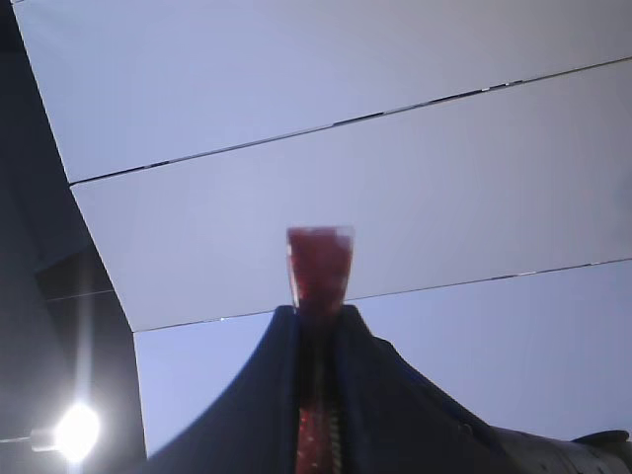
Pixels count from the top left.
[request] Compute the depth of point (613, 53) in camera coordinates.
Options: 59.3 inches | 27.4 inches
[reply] 27.4 inches
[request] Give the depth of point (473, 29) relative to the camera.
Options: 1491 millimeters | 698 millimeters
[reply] 698 millimeters
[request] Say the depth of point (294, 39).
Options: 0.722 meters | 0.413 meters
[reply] 0.722 meters
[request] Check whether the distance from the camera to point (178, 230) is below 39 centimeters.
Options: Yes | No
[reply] No
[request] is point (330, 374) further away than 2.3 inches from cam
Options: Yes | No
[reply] Yes
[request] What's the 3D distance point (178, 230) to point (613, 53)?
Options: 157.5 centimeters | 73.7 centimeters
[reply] 73.7 centimeters
